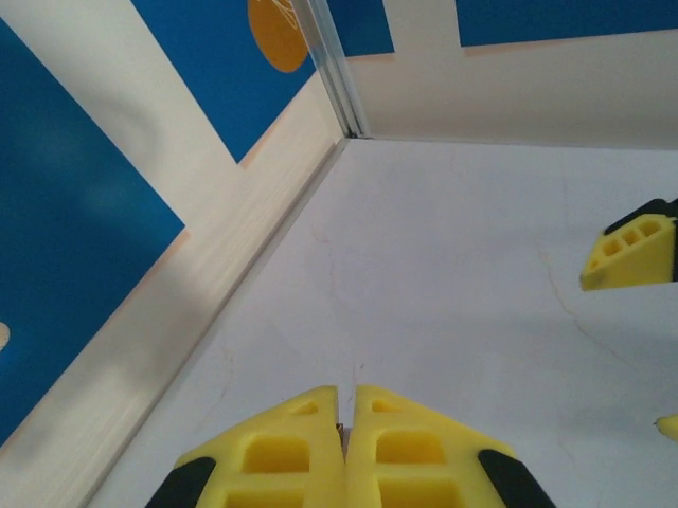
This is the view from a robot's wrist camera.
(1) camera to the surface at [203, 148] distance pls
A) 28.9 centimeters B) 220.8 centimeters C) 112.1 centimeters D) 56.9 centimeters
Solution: D) 56.9 centimeters
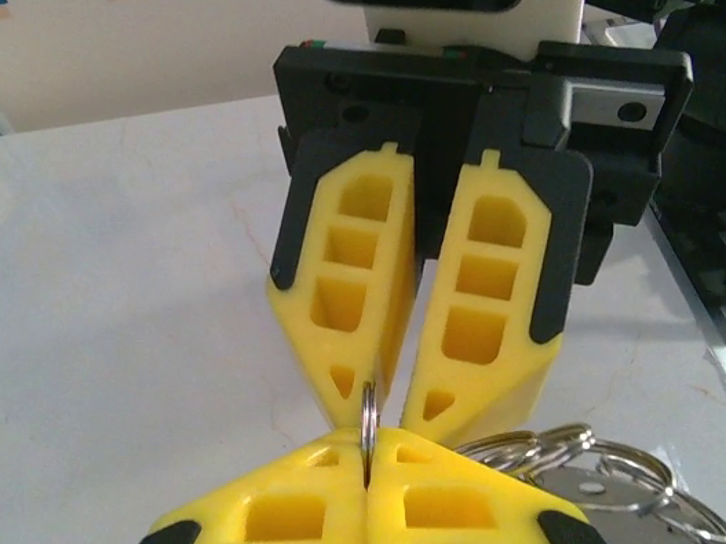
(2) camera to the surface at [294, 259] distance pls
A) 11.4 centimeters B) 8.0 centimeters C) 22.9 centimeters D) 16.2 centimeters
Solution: A) 11.4 centimeters
